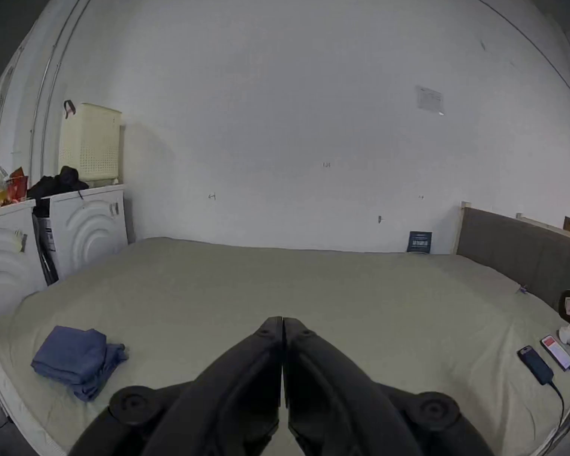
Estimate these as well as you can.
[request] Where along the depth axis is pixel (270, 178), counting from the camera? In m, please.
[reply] Pixel (270, 178) appears at a camera distance of 1.140m.
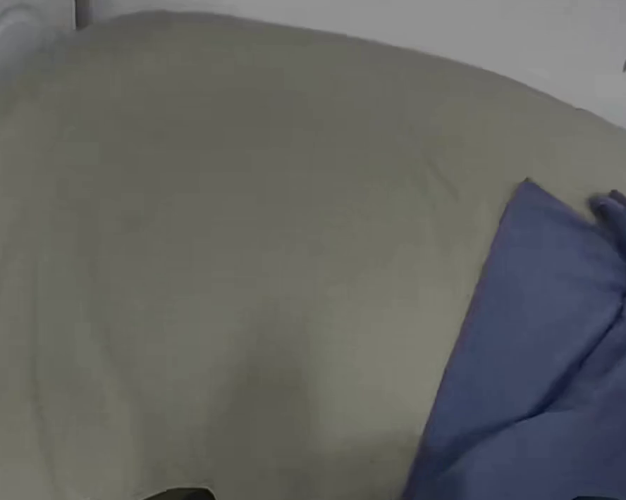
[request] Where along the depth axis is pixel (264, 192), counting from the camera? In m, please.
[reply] Pixel (264, 192) appears at a camera distance of 0.349m.
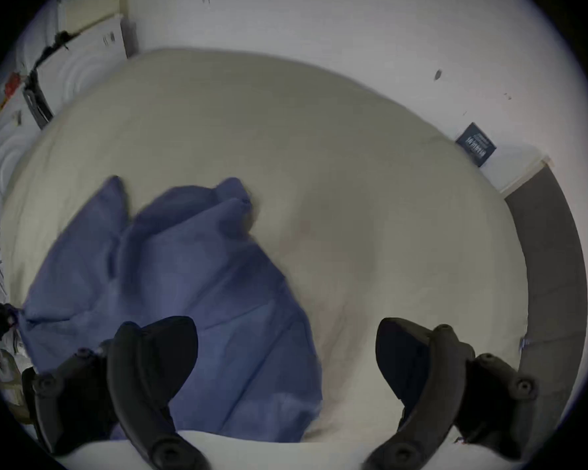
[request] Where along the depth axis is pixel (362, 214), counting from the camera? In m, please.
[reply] Pixel (362, 214) appears at a camera distance of 0.235m.
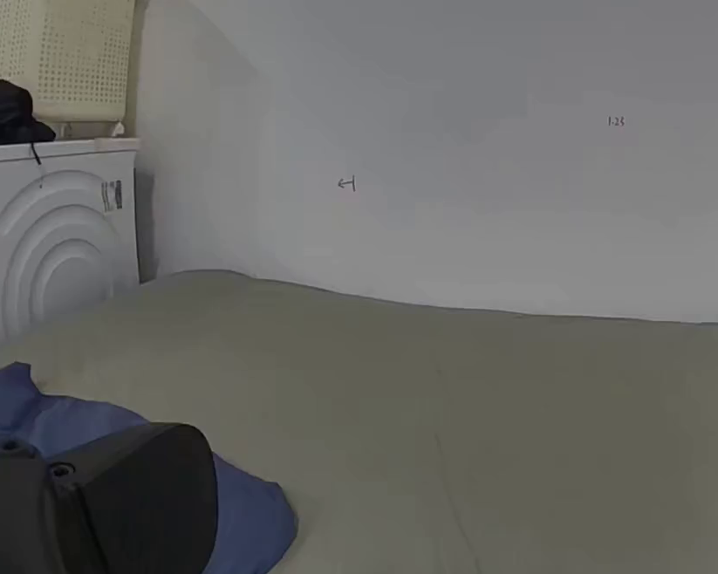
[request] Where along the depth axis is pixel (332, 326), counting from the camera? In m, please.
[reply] Pixel (332, 326) appears at a camera distance of 1.014m.
